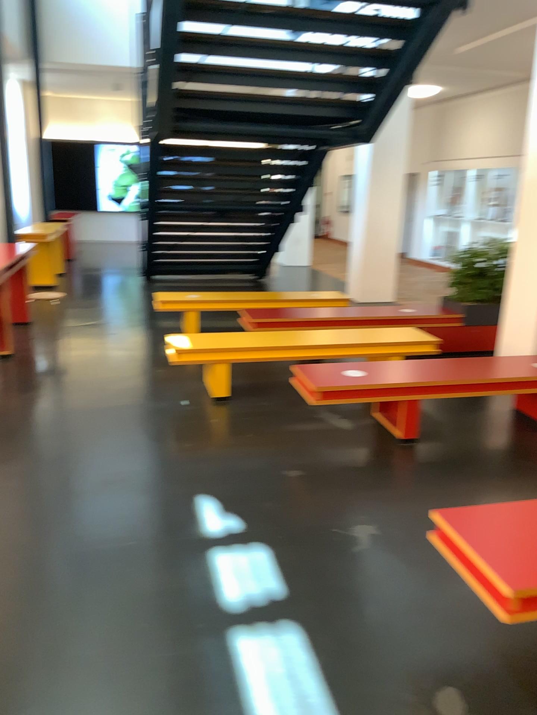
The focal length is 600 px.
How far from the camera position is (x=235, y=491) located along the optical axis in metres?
3.31

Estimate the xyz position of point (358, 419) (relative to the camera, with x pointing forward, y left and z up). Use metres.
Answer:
(4.42, -0.67, -0.52)

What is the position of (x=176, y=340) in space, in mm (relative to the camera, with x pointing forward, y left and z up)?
(4770, 731, 71)

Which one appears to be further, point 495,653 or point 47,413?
point 47,413

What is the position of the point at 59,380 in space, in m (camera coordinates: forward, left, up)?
(4.95, 1.73, -0.25)

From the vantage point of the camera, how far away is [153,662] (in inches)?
82.4

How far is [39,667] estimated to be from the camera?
6.72 ft

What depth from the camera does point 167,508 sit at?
3096mm

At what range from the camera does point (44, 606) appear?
2346mm

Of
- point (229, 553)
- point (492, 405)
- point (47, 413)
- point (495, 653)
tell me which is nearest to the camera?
point (495, 653)

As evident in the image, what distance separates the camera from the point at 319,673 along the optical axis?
208cm

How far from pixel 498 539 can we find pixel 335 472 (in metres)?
1.53

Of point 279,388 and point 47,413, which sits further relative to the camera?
point 279,388

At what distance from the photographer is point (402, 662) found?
213 centimetres

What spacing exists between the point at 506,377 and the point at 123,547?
279 centimetres

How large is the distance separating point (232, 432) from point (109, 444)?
0.82 m

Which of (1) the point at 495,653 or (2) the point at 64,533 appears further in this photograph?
(2) the point at 64,533

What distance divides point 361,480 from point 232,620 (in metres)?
1.38

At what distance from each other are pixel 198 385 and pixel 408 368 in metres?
1.75

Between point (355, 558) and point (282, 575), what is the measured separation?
0.36 meters

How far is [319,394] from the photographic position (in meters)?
3.80

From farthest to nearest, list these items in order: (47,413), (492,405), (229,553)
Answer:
1. (492,405)
2. (47,413)
3. (229,553)

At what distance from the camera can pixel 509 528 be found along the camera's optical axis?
2.14 metres
